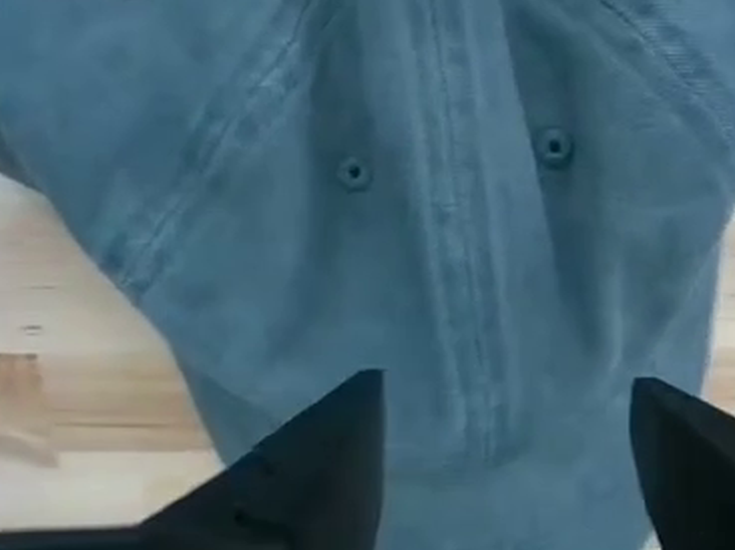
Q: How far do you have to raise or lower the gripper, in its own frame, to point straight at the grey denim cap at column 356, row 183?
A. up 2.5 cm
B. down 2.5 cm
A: A
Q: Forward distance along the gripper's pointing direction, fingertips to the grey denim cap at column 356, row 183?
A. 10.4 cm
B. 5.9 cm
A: B
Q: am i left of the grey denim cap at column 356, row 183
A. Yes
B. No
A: B
